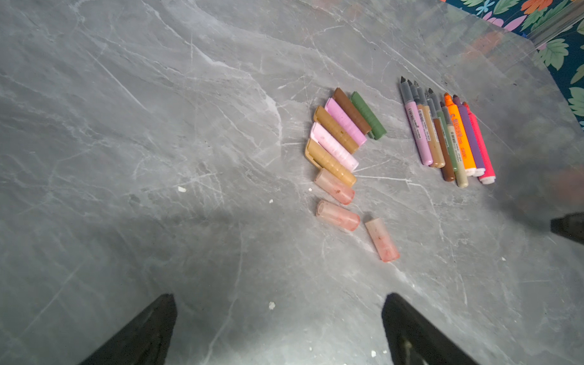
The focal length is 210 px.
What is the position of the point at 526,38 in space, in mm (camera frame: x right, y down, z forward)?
(590, -339, 579)

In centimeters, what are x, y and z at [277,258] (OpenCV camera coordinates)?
(-1.2, 5.6, 16.8)

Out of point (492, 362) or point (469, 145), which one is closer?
point (492, 362)

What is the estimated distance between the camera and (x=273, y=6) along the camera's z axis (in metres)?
0.266

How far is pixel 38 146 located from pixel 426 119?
1.240ft

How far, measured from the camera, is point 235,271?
0.505 feet

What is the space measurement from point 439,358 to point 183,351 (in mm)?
137

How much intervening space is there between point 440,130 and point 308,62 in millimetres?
190

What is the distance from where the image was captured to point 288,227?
0.590 feet

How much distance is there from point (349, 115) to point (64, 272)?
25.9 cm

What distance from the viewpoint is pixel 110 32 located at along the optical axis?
0.178 metres

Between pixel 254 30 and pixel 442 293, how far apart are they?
0.325 m

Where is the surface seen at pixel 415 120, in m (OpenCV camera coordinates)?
(0.155, -0.073, 0.279)

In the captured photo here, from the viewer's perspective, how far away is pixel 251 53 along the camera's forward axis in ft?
0.746

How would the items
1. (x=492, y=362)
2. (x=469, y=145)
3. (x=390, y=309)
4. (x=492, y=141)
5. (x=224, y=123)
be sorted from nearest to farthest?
(x=390, y=309) < (x=224, y=123) < (x=492, y=362) < (x=469, y=145) < (x=492, y=141)

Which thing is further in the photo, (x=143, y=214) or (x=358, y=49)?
(x=358, y=49)

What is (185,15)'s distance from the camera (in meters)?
0.212

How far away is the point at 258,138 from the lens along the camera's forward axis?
0.646 feet

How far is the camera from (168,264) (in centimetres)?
14.0

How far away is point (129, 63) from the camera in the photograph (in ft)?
0.573

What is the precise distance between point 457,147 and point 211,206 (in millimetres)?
310

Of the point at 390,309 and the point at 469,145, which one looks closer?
the point at 390,309

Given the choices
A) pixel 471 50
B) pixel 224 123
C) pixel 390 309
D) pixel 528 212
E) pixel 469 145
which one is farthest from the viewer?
pixel 471 50
